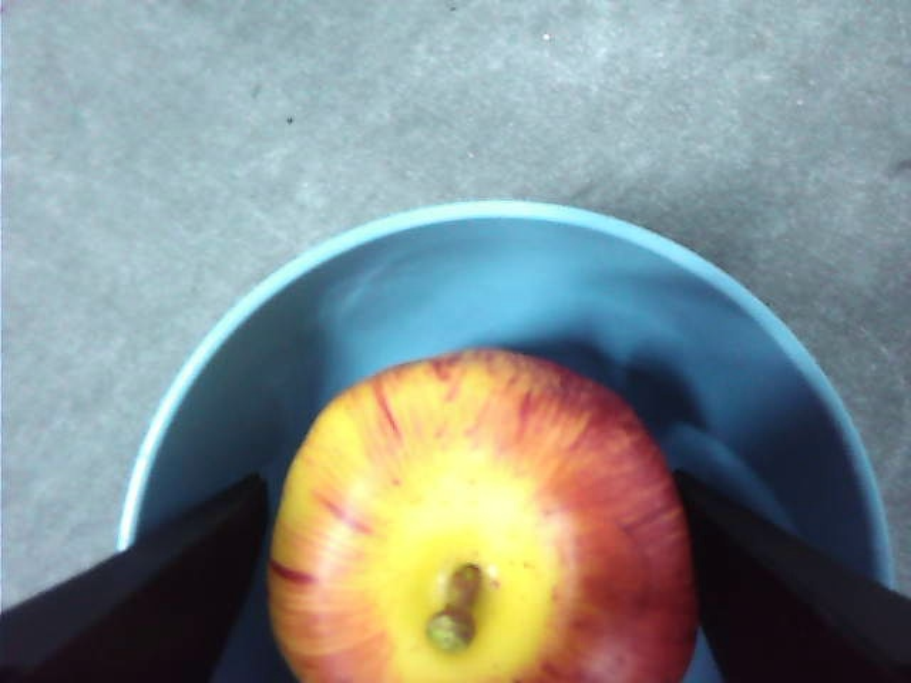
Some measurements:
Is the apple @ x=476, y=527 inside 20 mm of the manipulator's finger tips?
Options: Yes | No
No
